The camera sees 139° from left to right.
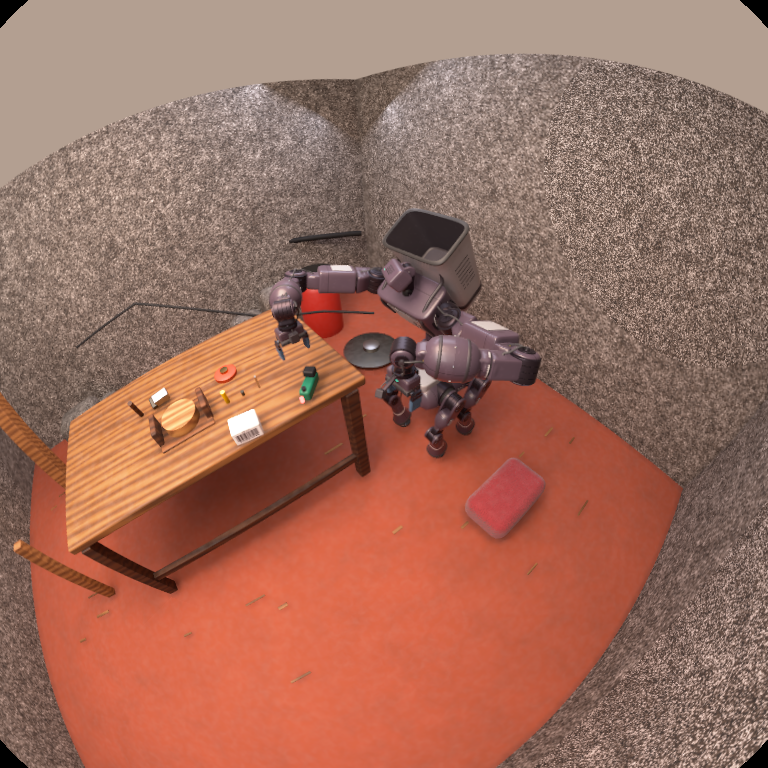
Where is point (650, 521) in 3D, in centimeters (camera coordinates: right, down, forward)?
(176.5, 91.0, 142.0)

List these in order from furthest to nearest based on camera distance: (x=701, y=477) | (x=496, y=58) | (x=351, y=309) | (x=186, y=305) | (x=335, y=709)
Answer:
(x=351, y=309) → (x=186, y=305) → (x=701, y=477) → (x=496, y=58) → (x=335, y=709)

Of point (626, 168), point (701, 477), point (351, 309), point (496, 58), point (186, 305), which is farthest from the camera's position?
point (351, 309)

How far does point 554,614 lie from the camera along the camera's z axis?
117.1 cm

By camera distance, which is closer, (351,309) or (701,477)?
(701,477)

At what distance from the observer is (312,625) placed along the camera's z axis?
1.236 metres

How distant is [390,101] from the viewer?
1.994m

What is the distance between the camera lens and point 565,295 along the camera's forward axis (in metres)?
1.858

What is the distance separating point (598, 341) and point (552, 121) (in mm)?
1473

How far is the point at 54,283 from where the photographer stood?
4.799 ft

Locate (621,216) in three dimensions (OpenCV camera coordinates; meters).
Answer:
(1.356, -0.956, 1.262)

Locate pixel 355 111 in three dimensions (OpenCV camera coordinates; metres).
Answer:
(-0.284, -2.720, 2.317)

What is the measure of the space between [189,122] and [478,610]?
3.812 meters

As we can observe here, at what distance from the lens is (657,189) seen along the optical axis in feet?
3.257

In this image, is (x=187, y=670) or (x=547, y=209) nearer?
(x=187, y=670)

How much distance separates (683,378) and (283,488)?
2.625 m

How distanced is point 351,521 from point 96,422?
1.568m

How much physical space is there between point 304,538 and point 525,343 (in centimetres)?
212.8

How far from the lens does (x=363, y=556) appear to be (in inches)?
59.68

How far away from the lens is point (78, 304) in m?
1.715

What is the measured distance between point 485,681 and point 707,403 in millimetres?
2024

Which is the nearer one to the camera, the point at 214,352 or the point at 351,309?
the point at 214,352

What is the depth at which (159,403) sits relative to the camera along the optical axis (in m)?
1.269
